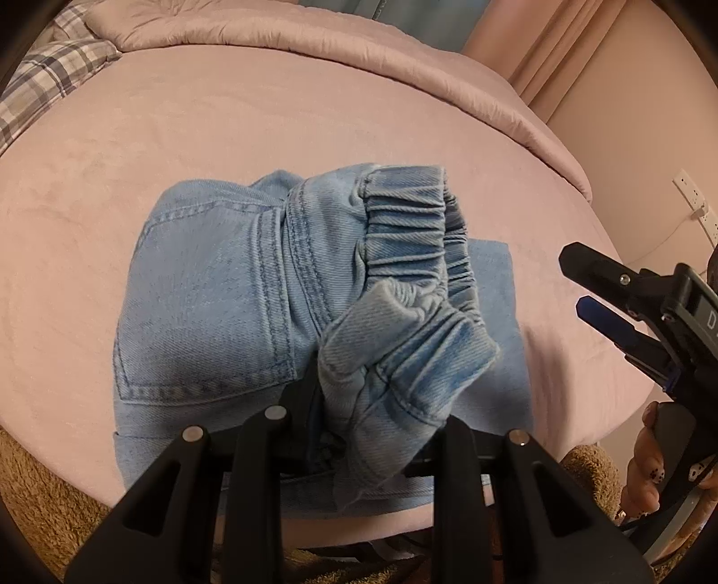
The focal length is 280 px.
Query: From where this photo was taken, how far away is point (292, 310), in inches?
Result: Approximately 4 in.
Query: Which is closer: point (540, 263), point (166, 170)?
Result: Point (166, 170).
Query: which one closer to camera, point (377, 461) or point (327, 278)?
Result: Point (377, 461).
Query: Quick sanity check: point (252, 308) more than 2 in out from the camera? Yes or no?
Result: Yes.
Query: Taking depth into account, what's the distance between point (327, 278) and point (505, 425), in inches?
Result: Approximately 6 in.
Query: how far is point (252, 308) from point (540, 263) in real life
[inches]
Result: Approximately 11 in.
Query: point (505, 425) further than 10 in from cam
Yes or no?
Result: No.
